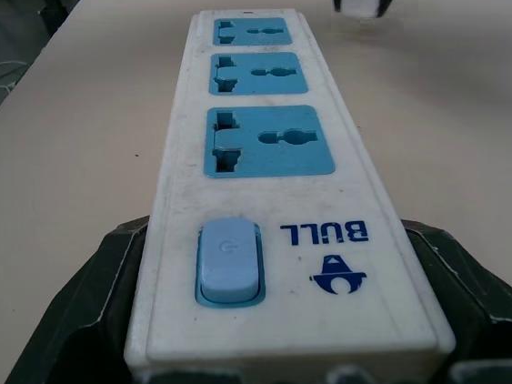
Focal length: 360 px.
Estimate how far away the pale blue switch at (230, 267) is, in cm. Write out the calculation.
Real span ≈ 1.7 cm
Edge pixels: (230, 217), (230, 307)
Span in the image = 307 − 217 = 90 px
Depth = focal length × real span ÷ span in the image = 360 × 1.7 ÷ 90 = 6.8 cm
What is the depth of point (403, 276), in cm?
6.5
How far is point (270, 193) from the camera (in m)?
0.080
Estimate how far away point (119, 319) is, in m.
0.061
